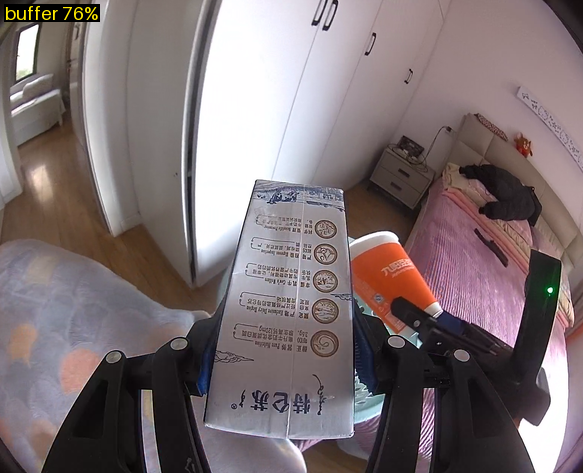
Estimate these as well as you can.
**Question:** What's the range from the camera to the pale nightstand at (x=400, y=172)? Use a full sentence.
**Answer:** The estimated depth of the pale nightstand at (x=400, y=172) from the camera is 172.0 centimeters.

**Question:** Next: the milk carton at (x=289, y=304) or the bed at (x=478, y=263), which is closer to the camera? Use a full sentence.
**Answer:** Of the bed at (x=478, y=263) and the milk carton at (x=289, y=304), the one nearer the lens is the milk carton.

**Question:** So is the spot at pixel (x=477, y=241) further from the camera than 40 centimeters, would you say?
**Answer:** yes

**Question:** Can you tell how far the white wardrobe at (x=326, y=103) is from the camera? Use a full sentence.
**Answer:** The camera sees the white wardrobe at (x=326, y=103) at a depth of 78.1 centimeters.

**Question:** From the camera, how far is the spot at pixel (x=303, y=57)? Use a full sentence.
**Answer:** Measured from the camera, the spot at pixel (x=303, y=57) is 51.9 centimeters away.

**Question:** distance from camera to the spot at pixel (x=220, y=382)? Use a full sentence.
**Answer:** The spot at pixel (x=220, y=382) is at a depth of 7.1 centimeters.

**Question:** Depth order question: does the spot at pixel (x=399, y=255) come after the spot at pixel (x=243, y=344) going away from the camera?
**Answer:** yes

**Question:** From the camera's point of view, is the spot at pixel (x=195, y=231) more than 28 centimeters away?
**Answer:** yes

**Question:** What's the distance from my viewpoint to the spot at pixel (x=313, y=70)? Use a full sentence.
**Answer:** The z-distance from the camera to the spot at pixel (x=313, y=70) is 59.3 centimeters.

